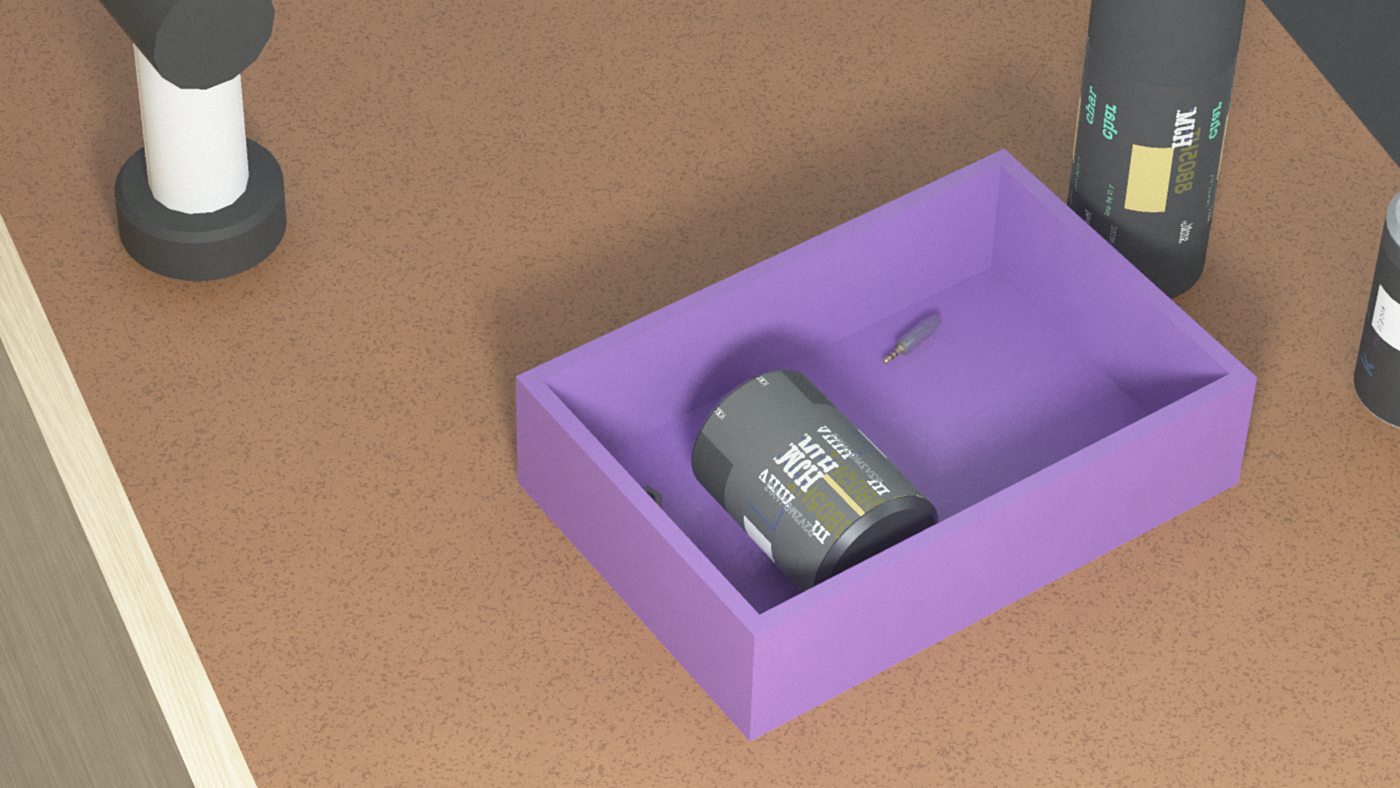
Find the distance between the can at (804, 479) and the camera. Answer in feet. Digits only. 6.0
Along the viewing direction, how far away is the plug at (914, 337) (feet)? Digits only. 6.5
